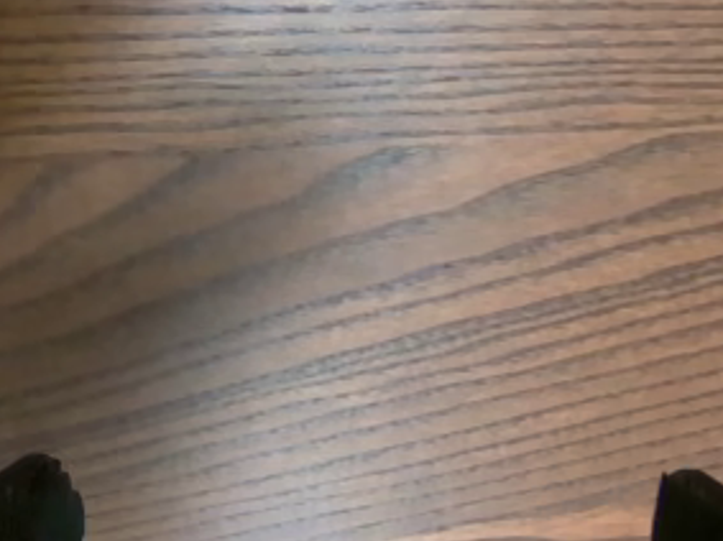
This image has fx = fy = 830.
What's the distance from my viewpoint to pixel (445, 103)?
21.5 cm
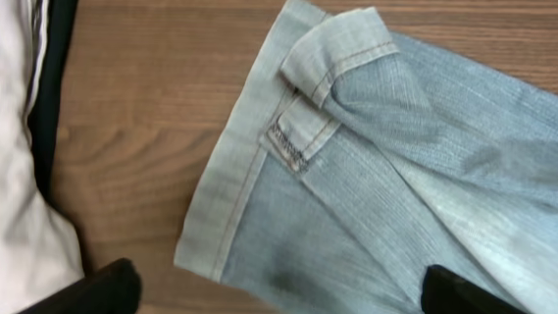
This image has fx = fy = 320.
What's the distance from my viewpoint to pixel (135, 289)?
9.5 cm
